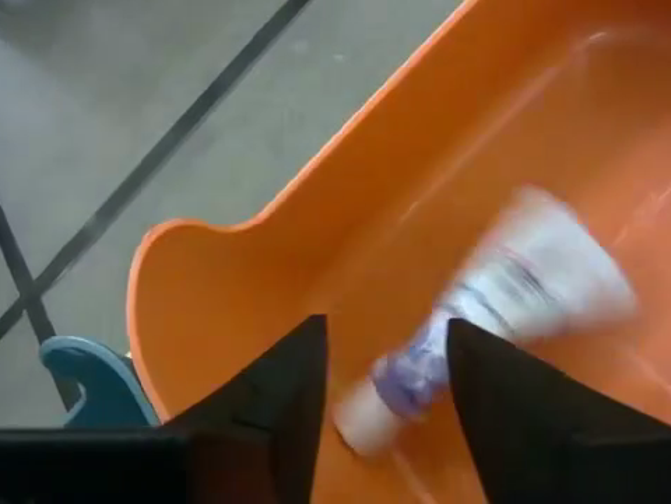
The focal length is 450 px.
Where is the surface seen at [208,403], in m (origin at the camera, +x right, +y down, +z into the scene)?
(-0.018, 0.022, 0.065)

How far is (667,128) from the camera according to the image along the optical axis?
0.147 metres

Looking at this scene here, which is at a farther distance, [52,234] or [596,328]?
[52,234]

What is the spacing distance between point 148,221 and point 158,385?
4.552 ft

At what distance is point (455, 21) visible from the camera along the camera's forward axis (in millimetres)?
134

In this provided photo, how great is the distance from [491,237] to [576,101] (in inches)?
2.34

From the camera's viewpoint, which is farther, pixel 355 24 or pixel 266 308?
pixel 355 24

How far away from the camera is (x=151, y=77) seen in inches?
60.88

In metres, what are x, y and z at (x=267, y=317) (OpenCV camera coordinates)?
(-0.023, 0.022, 0.157)

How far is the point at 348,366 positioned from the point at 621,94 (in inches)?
5.38

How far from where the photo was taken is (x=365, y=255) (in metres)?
0.175

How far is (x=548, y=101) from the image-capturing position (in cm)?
16.2

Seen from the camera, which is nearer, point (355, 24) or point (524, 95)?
point (524, 95)

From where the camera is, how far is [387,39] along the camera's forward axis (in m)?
1.209

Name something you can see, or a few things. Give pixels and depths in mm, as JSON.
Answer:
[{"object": "orange bin", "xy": [313, 223], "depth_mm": 156}, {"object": "small white tube", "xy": [509, 303], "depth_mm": 133}]

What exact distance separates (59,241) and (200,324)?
5.437ft

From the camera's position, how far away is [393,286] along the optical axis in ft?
0.558

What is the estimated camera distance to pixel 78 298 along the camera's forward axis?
1426 millimetres
